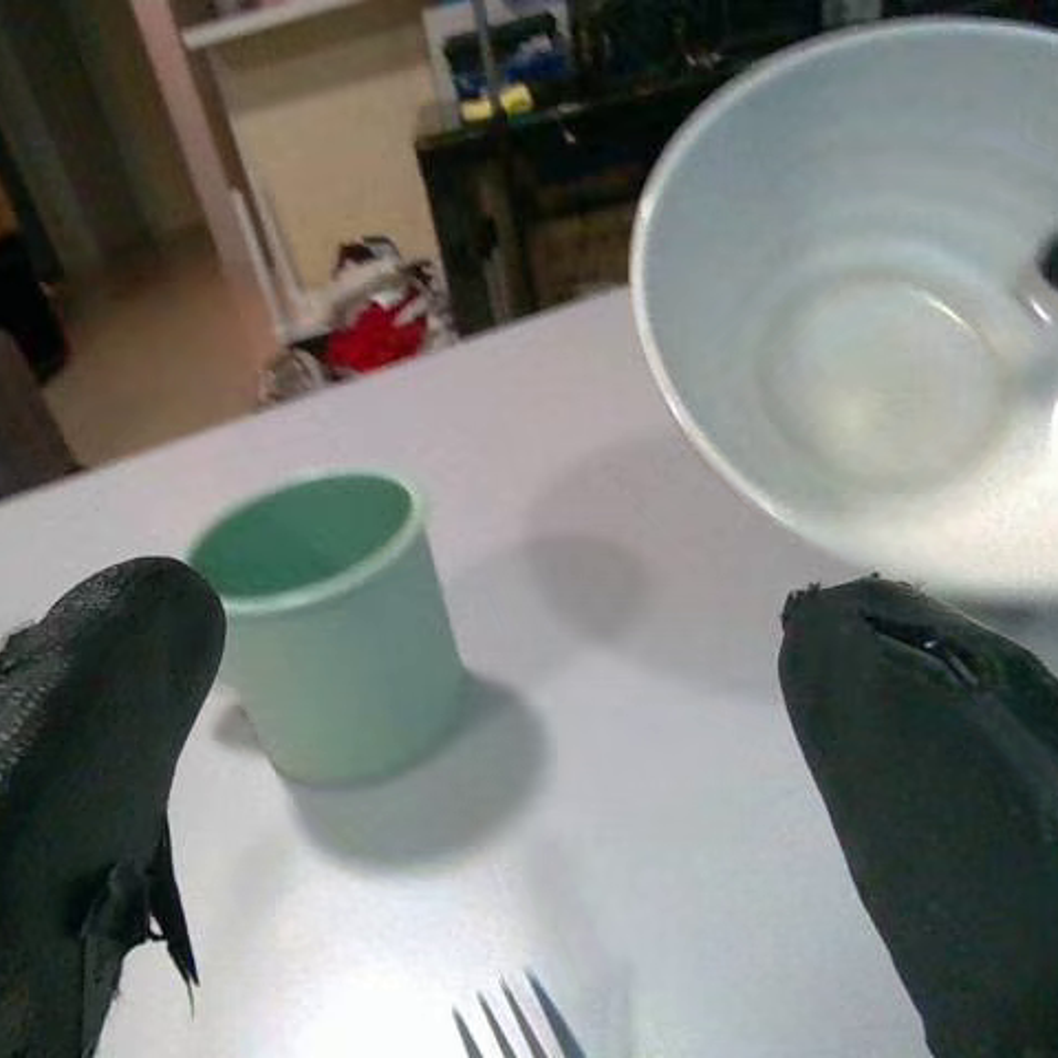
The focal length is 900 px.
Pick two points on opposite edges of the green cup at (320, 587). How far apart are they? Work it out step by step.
Real size ~ 10.6 cm
Edges: (293, 484), (370, 778)
Size in the image = sqrt((370 - 293)**2 + (778 - 484)**2) = 304 px
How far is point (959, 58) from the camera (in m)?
0.243
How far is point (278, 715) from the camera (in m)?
0.278
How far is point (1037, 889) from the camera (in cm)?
6.4
